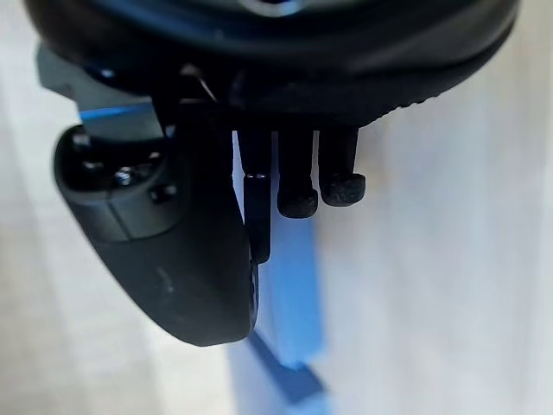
What distance separates the spot at column 283, row 95 from the camera?
A: 1.4 inches
B: 2.2 inches
C: 3.4 inches
D: 5.4 inches
B

What distance separates the spot at column 511, row 39 from the camera?
A: 3.1 inches
B: 5.5 inches
C: 9.8 inches
D: 1.8 inches
A

What distance separates the spot at column 469, row 277 from the camera?
A: 0.7 inches
B: 4.2 inches
C: 2.4 inches
D: 1.3 inches
B

